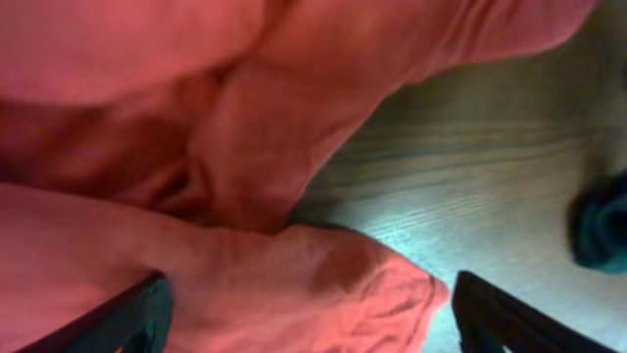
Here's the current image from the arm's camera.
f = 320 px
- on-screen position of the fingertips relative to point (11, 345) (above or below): Above
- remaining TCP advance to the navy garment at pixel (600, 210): 6.3 inches
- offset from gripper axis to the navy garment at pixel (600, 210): Right by 9.6 inches, down by 2.8 inches
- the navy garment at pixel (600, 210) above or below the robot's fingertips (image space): Above
